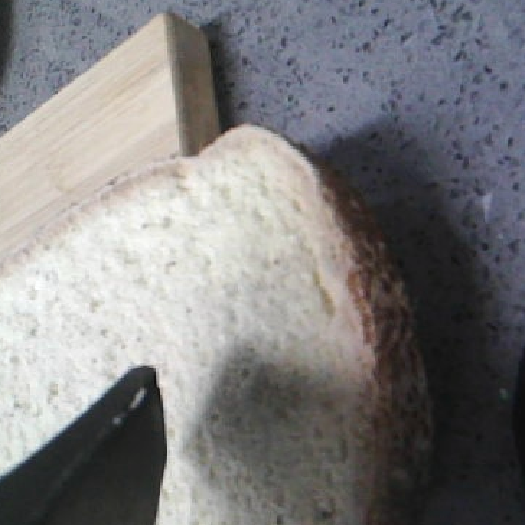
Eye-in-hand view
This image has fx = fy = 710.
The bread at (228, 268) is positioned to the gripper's left.
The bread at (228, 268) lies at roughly 138 mm from the camera.
